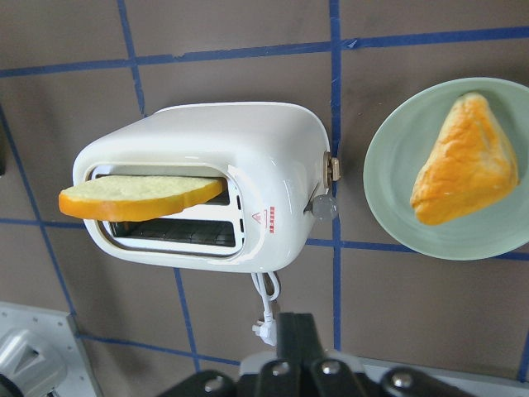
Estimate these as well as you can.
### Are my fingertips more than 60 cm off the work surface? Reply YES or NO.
NO

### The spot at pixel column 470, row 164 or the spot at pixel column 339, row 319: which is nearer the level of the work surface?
The spot at pixel column 339, row 319

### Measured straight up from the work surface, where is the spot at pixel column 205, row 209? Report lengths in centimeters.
15.8 cm

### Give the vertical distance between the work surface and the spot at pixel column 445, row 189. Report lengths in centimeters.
4.7 cm

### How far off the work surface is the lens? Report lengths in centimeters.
43.0 cm

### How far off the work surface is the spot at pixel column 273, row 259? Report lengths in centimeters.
16.3 cm

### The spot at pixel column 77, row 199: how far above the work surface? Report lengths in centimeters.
23.3 cm

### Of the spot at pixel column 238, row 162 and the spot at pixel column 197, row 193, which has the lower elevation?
The spot at pixel column 238, row 162

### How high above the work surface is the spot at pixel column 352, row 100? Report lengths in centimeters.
0.0 cm

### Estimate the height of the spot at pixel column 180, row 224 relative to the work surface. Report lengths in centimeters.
12.8 cm

